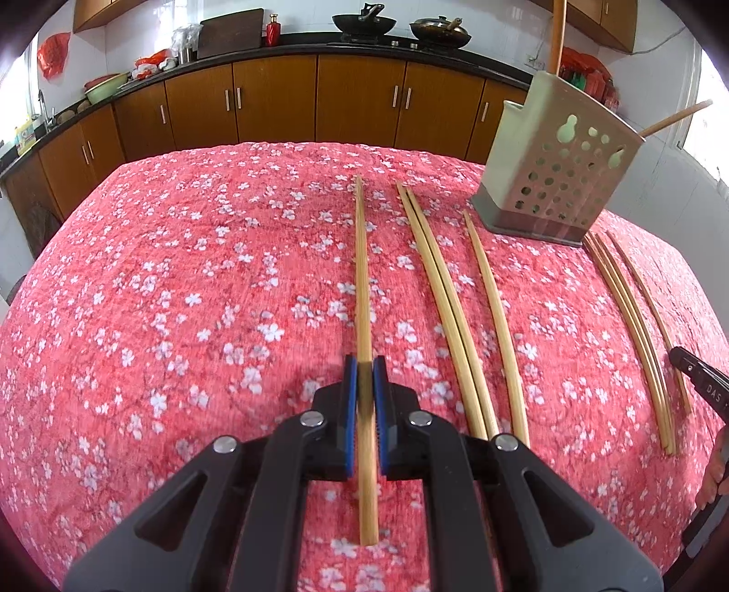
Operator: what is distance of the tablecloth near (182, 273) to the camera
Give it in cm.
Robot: 15.3 centimetres
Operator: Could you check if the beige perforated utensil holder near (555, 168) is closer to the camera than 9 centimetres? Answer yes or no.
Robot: No
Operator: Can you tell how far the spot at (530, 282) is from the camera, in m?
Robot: 0.178 metres
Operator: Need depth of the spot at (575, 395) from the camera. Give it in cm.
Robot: 12.3 centimetres
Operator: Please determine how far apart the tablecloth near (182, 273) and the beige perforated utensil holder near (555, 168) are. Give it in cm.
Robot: 27.7 centimetres
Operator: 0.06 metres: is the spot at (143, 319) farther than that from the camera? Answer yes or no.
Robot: Yes
